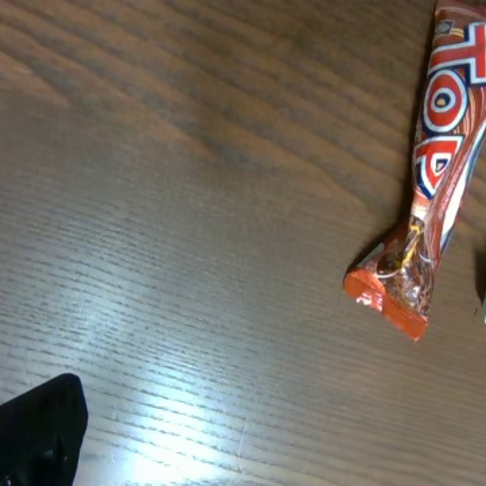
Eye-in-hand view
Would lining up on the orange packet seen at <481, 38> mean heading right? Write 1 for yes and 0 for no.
1
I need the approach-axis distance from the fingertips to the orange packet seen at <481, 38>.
16.7cm
